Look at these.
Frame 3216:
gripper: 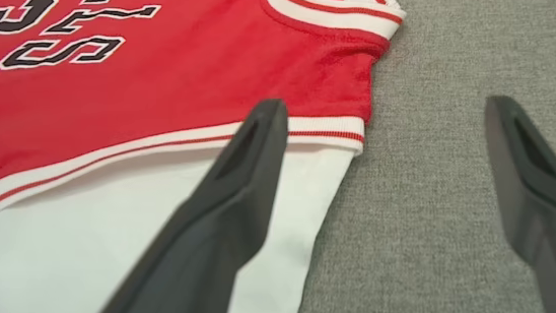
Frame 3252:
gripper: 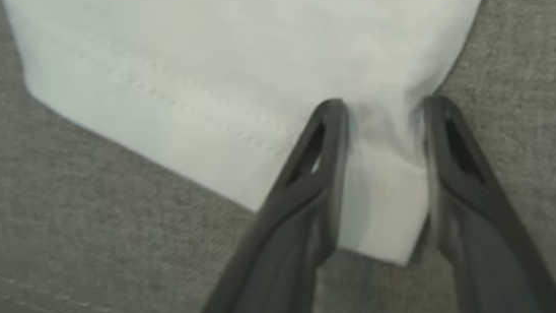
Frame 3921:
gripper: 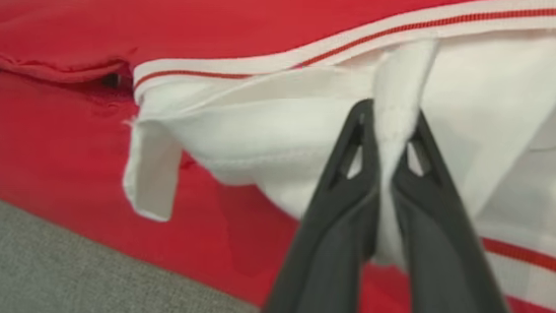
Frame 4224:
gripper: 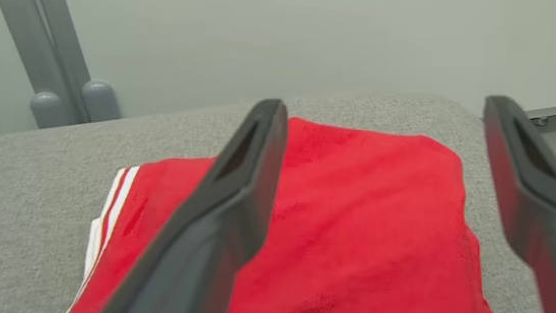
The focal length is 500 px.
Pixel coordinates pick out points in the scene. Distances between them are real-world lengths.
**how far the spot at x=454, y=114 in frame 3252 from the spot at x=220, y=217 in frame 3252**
0.053 m

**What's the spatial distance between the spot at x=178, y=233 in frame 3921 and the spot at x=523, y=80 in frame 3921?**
0.142 m

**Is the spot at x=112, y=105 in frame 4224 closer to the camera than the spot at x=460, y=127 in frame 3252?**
nope

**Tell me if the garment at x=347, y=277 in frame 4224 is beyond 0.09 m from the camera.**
yep

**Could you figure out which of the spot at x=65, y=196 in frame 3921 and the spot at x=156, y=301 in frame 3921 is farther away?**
the spot at x=65, y=196 in frame 3921

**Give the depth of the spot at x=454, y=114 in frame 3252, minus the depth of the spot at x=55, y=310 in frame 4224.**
-0.219 m

